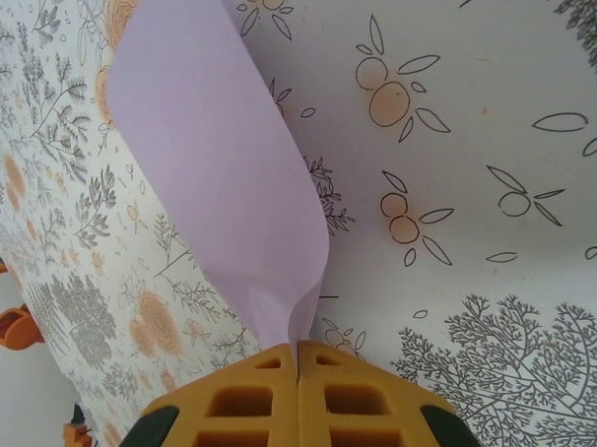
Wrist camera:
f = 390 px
[request] Which sits further from the lens, the point at column 11, row 247 or the point at column 567, row 386?
[reply] point at column 11, row 247
[request] Compare the depth of the point at column 113, row 383 and the point at column 460, row 388. Which is farther?
[reply] point at column 113, row 383
[request] From where the camera stands, is the point at column 165, row 439 or the point at column 77, row 177 closer?
[reply] point at column 165, row 439
[request] i need the depth for the point at column 343, row 137
(in centimeters)
[reply] 12.0
